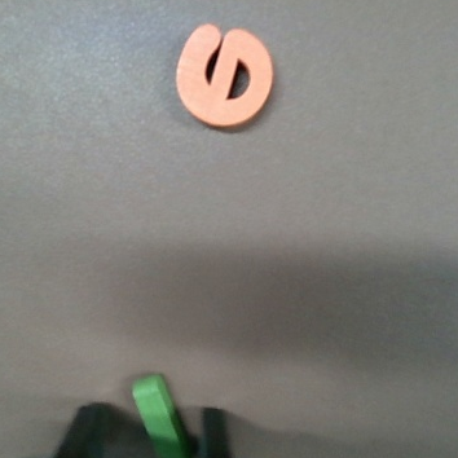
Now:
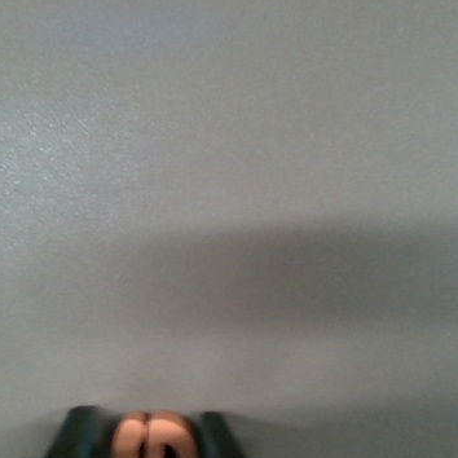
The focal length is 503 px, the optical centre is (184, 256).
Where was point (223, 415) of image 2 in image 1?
on the gripper
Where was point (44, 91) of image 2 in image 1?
out of view
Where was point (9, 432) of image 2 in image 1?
[63, 35]
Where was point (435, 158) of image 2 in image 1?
out of view
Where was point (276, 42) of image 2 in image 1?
out of view
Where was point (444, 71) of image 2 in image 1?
out of view
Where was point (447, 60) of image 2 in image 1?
out of view
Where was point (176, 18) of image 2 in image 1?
out of view
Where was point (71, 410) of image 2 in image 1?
on the gripper
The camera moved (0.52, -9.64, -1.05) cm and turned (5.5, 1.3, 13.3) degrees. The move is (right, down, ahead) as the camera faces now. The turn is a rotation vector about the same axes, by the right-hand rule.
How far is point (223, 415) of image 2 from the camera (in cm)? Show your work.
Same point in image 1: it moves with the camera, so can't triangulate
Estimated depth ≈ 15.3 cm
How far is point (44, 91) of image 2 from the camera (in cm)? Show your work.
Same point in image 1: out of view, so can't triangulate
Estimated depth ≈ 15.1 cm
